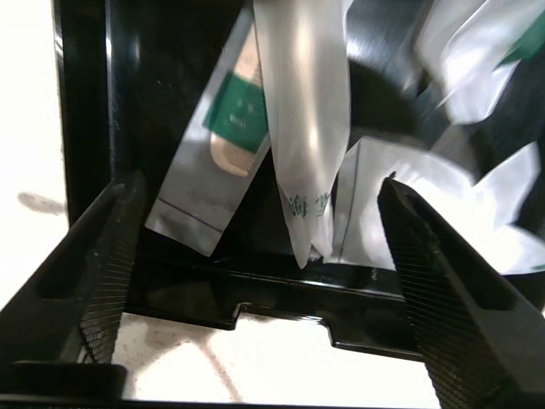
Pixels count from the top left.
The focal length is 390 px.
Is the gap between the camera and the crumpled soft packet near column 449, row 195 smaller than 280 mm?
yes
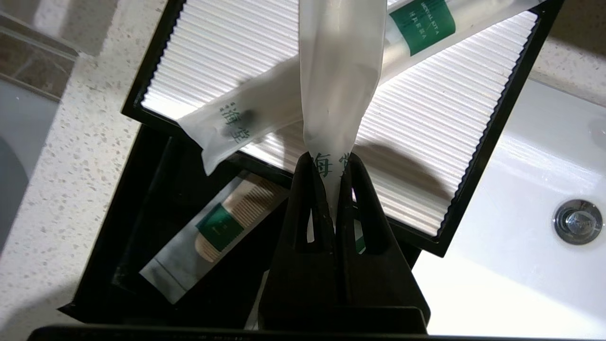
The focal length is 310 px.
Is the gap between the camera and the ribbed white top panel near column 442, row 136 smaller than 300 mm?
yes
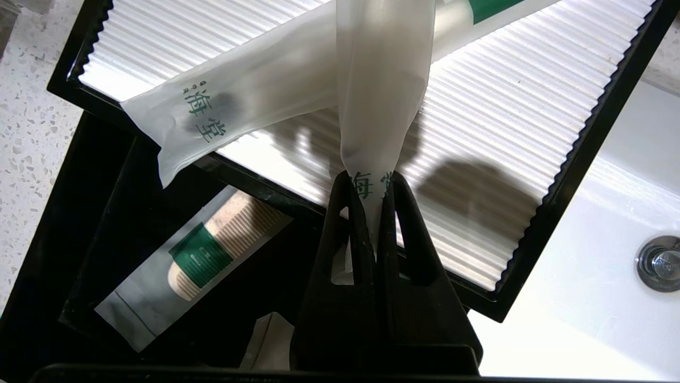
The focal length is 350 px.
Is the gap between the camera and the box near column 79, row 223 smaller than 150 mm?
no
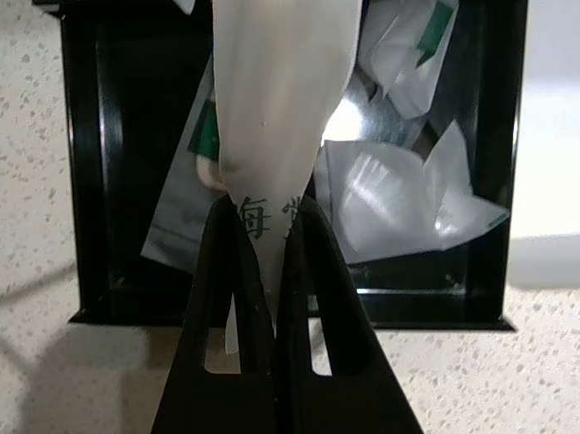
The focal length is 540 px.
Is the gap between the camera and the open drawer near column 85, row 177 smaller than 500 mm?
yes
